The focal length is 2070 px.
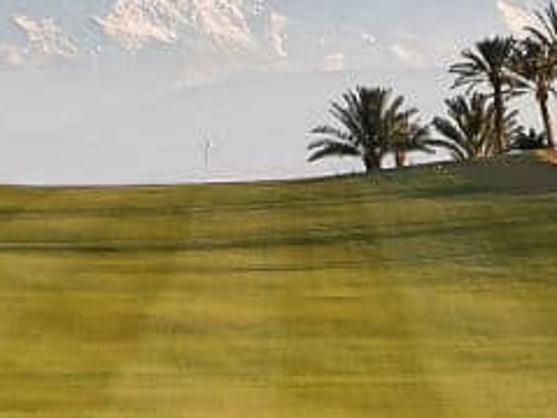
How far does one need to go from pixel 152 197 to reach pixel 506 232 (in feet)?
73.8

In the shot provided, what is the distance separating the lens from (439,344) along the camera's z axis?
130 ft

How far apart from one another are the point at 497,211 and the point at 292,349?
24.9 meters

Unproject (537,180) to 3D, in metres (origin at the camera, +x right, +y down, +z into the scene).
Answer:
(8.75, -0.95, 71.09)

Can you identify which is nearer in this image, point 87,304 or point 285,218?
point 87,304

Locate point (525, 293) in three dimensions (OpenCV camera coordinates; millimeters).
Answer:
(5530, 1885, 47028)

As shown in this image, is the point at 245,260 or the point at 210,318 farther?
the point at 245,260

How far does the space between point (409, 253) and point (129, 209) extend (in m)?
18.9

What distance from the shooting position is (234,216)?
68.3m

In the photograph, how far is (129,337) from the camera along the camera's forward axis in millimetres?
40943

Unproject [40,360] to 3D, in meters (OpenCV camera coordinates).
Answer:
(-4.28, 2.73, 37.05)

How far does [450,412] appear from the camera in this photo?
31.8 metres

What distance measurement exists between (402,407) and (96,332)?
10730mm

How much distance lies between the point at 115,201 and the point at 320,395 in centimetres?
4252

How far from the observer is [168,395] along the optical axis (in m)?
33.0

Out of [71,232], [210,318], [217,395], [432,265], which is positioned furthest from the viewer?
[71,232]

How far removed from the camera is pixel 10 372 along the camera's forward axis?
116ft

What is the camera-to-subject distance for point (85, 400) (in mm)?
32134

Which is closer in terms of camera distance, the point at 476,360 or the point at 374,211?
the point at 476,360

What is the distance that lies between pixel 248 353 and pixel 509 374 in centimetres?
529

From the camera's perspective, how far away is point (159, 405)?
3194 centimetres

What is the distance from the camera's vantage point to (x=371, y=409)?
32091mm

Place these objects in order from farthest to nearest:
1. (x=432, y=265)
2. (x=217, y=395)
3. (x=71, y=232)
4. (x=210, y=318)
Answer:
1. (x=71, y=232)
2. (x=432, y=265)
3. (x=210, y=318)
4. (x=217, y=395)
